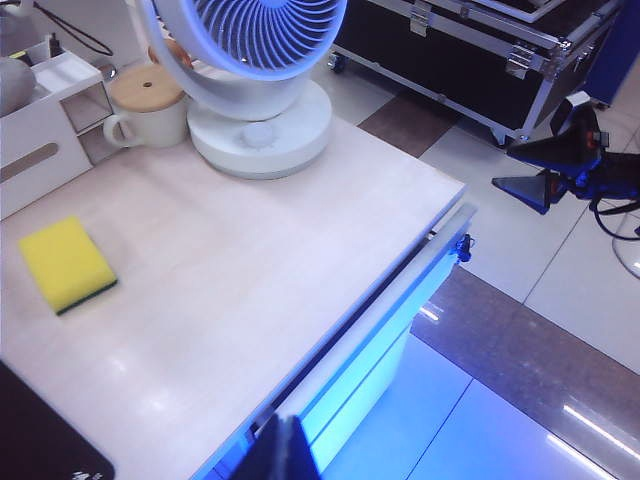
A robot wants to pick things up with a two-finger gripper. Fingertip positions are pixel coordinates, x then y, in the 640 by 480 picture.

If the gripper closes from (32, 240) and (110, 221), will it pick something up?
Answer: No

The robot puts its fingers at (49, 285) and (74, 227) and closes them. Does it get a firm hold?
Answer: No

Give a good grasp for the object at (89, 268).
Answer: [[30, 288], [108, 248]]

